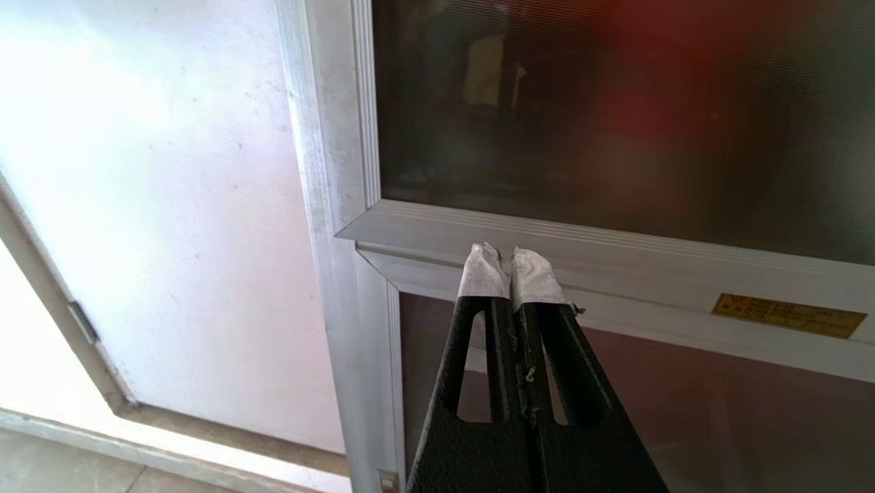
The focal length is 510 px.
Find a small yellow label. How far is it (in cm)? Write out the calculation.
Pixel: (787, 314)
Edges: (714, 305), (858, 326)
Span in the image = sqrt((858 - 714)^2 + (326 - 305)^2) = 146 px
Real span: about 8.6 cm
Distance from the camera = focal length * real span / span in the image = 510 * 8.6 / 146 = 30.0 cm
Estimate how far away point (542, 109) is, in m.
0.297
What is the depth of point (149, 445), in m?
1.124
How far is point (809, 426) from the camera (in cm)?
38.2
